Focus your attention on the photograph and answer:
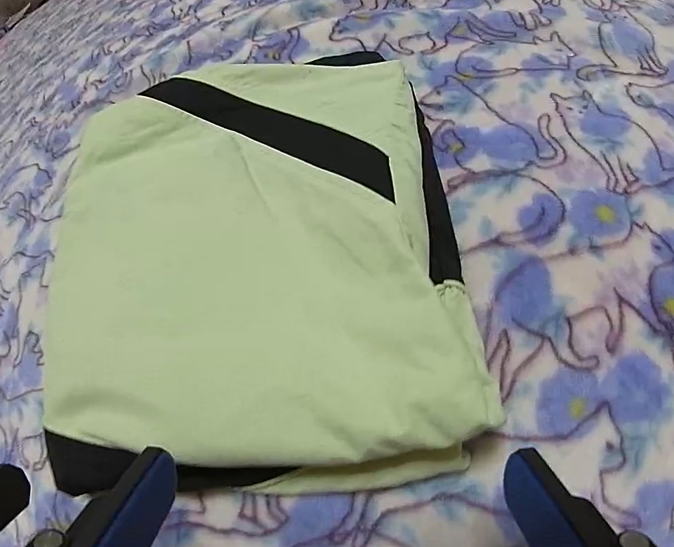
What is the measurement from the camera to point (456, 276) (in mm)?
214

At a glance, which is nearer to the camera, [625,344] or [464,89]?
[625,344]

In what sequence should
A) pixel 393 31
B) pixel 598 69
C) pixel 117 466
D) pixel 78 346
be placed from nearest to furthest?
pixel 117 466 < pixel 78 346 < pixel 598 69 < pixel 393 31

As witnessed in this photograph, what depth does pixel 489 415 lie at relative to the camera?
164 millimetres

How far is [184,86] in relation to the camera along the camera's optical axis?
1.010 feet

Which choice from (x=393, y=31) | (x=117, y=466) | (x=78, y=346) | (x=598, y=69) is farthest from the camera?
(x=393, y=31)

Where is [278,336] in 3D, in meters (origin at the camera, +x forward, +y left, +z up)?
(0.206, 0.029, -0.031)

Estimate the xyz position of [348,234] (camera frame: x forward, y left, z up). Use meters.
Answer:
(0.227, -0.006, 0.021)

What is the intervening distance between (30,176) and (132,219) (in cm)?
29.8

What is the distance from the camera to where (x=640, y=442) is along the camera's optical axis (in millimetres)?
175

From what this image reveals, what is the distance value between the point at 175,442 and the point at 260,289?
3.58 inches

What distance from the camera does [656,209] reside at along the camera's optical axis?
22.4 cm

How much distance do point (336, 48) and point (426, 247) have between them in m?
0.244

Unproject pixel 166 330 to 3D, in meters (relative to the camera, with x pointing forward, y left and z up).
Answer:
(0.217, 0.092, -0.029)

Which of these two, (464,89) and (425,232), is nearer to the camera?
(425,232)

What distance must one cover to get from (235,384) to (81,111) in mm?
459

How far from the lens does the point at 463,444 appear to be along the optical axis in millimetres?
203

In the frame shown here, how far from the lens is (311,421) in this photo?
0.587 ft

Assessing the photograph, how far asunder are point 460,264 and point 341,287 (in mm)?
75

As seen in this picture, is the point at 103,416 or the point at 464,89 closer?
the point at 103,416

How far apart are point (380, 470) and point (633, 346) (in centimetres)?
15.8

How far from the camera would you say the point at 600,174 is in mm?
244

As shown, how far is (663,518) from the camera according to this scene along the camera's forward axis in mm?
152
